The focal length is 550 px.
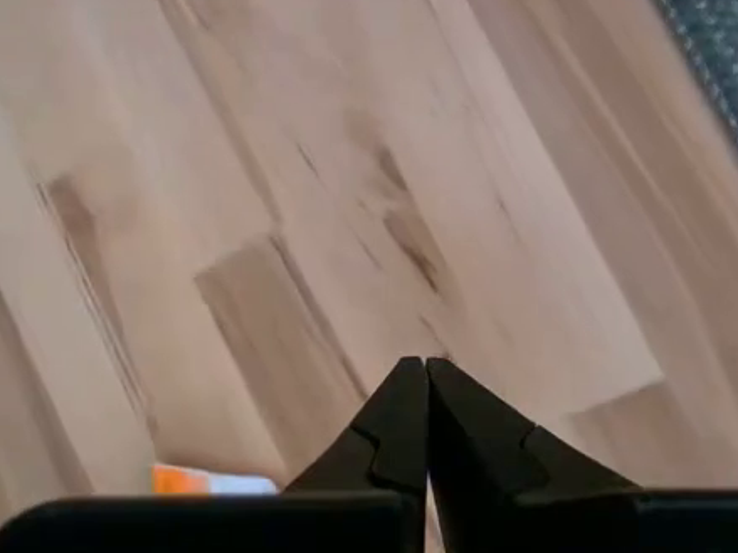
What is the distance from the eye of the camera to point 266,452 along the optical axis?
0.20 m

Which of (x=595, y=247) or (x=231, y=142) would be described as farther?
(x=231, y=142)

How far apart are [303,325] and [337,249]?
0.098ft

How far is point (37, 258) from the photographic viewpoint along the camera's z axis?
0.23 meters

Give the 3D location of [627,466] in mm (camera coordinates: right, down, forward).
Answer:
(81, 59, 168)

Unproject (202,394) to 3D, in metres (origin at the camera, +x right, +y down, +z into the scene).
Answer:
(-0.064, 0.045, 0.209)

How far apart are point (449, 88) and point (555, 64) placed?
3.3 cm

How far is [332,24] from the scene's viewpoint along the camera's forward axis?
186 millimetres

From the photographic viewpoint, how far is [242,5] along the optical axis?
195 mm

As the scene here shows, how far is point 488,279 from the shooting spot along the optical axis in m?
0.18

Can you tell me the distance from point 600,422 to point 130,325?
176 mm

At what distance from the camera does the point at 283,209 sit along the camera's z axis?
19.6 cm

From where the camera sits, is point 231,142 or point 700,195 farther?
point 231,142

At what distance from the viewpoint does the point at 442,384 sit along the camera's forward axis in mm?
90

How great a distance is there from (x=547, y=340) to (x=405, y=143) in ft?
0.26

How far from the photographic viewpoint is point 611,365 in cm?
16.8

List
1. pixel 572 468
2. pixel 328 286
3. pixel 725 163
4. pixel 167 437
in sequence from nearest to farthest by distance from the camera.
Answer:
pixel 572 468
pixel 725 163
pixel 328 286
pixel 167 437

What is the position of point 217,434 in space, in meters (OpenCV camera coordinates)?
(-0.058, 0.060, 0.209)

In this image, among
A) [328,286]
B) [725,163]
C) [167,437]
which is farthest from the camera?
[167,437]

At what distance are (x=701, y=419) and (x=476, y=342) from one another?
0.232 feet

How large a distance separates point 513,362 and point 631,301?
0.132 ft

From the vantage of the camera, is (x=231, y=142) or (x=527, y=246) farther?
(x=231, y=142)

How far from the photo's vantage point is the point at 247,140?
0.20m
